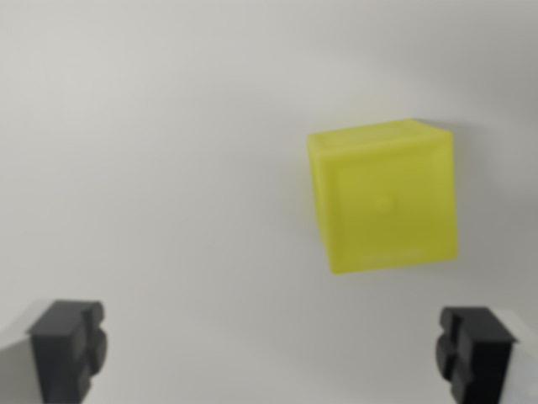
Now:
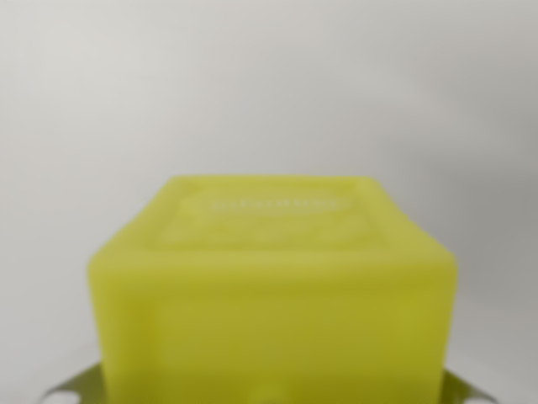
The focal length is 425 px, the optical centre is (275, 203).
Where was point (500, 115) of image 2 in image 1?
out of view
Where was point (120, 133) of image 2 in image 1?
[168, 170]
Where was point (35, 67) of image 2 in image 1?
[55, 106]
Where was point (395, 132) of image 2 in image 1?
[515, 117]
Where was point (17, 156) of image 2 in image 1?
[48, 216]
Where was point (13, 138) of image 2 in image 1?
[40, 196]
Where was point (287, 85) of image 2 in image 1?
[369, 79]
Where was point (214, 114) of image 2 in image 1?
[281, 130]
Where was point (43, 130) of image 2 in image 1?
[75, 181]
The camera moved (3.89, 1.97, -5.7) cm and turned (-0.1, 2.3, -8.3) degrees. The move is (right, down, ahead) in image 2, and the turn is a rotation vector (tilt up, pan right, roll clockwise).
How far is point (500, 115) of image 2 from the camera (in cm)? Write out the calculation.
Same point in image 1: out of view, so can't triangulate
Depth by eye ≈ 27.4 cm
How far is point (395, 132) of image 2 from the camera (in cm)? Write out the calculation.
Same point in image 1: (515, 117)
Lens distortion: small
With the camera's turn undone = (515, 117) rotated by (0.1, -2.3, 8.3) degrees = (503, 152)
Disparity in x = 503 − 395 = 108 px
Pixels from centre = 503 − 275 = 228 px
Depth = (focal length × move right − pixels from centre × move ahead) / disparity = (425 × 3.89 − 228 × (-5.7)) / 108 = (1653.25 − (-1299.6)) / 108 = 2952.85 / 108 = 27.3 cm
